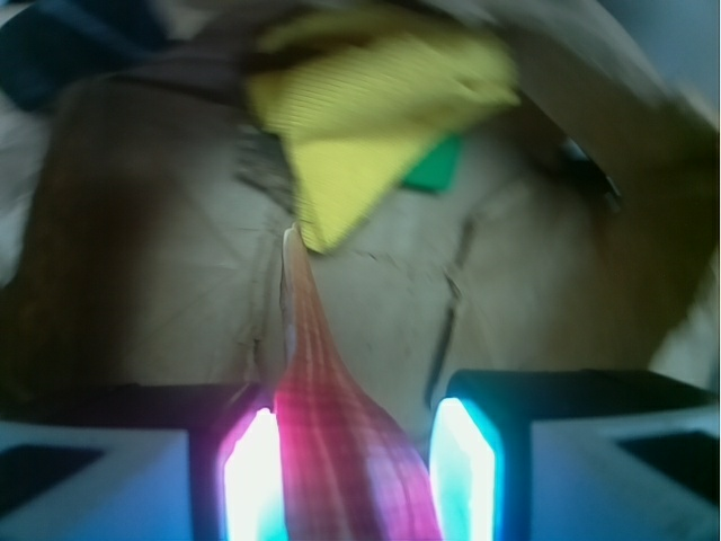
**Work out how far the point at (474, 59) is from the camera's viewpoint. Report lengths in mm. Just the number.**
123

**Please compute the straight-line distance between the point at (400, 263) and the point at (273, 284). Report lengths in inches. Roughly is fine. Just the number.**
3

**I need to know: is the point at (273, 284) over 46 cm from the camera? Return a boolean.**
false

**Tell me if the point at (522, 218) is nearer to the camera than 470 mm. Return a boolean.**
true

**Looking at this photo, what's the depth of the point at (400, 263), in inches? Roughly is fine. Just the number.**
8

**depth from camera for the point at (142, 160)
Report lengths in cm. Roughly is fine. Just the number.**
17

